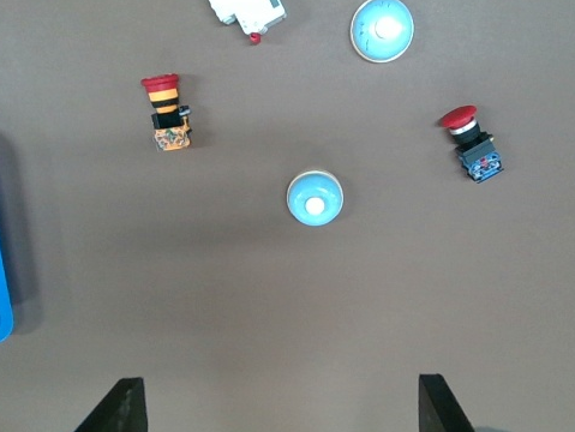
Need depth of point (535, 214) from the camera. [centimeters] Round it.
52 cm
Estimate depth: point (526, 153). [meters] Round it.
0.50 m
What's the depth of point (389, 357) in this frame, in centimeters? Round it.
59 cm
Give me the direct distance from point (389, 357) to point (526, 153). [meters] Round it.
0.30 m
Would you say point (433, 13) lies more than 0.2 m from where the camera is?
yes
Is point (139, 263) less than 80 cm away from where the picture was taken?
yes
